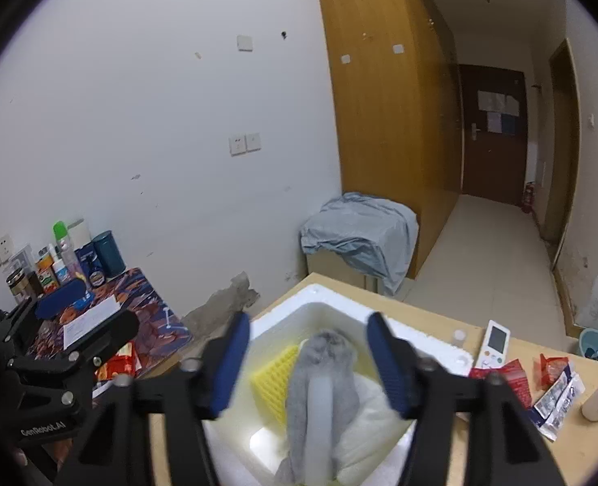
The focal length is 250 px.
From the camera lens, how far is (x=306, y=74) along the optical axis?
1221mm

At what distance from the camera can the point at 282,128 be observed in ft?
3.97

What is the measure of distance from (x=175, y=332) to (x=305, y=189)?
1168 mm

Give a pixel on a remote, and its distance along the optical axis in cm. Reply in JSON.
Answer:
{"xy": [496, 343], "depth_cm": 26.8}

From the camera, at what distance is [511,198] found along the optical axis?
261.2 centimetres

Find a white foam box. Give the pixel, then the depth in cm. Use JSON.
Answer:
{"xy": [340, 301], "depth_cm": 22.3}

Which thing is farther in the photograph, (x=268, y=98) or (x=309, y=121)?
(x=309, y=121)

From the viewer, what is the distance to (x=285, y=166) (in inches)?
50.78

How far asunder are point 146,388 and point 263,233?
122.4 cm

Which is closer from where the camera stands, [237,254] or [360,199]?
[237,254]

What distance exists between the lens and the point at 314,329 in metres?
0.24

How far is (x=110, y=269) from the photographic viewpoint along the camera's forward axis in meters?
0.66

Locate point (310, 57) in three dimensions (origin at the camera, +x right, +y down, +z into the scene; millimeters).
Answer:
(59, -1131, 1206)

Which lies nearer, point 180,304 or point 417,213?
point 180,304

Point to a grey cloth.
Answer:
(328, 366)

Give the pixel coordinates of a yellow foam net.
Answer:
(273, 376)

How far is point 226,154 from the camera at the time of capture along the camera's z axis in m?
1.02

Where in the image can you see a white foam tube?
[319,426]

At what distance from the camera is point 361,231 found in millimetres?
1270

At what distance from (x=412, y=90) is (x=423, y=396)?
1.50 m

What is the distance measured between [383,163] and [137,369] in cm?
155.0

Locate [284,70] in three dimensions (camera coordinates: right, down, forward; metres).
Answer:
(-0.088, -0.930, 1.104)
